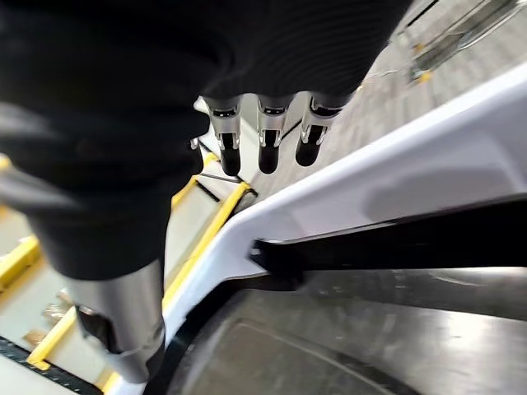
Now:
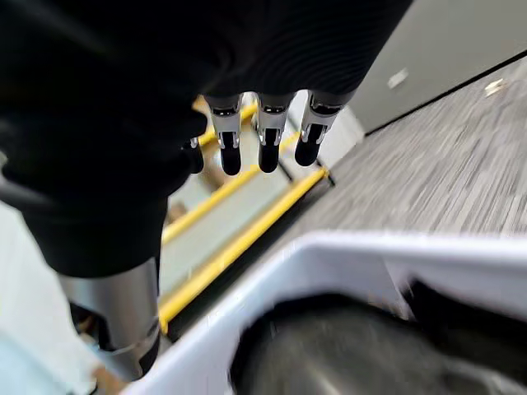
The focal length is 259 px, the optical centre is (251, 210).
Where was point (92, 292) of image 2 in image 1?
on the gripper
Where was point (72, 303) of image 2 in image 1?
on the gripper
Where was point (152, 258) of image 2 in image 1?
on the gripper
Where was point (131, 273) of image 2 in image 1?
on the gripper
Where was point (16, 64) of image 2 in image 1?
on the gripper
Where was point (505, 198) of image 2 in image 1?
hidden
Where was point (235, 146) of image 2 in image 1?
on the gripper
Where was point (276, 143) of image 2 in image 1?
on the gripper
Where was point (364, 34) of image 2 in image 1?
on the gripper
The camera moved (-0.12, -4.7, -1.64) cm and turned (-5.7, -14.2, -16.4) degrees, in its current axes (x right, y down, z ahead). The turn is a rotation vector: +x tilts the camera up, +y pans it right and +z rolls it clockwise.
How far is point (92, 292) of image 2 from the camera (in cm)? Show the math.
Match in image 1: it moves with the camera, so can't triangulate
Estimated depth ≈ 6.7 cm
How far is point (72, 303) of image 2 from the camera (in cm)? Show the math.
Match in image 1: it moves with the camera, so can't triangulate
Estimated depth ≈ 6.9 cm
